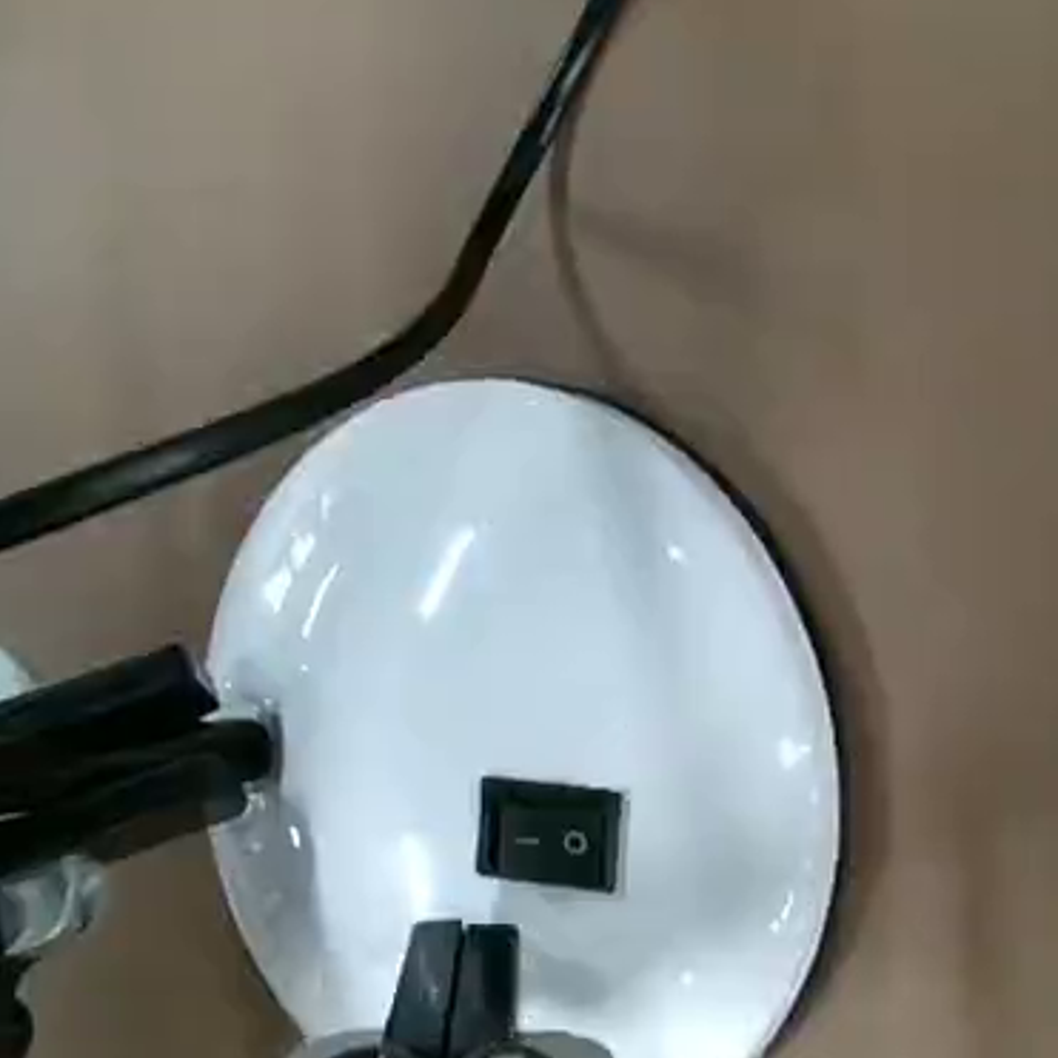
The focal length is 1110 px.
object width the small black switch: 0.018 m.
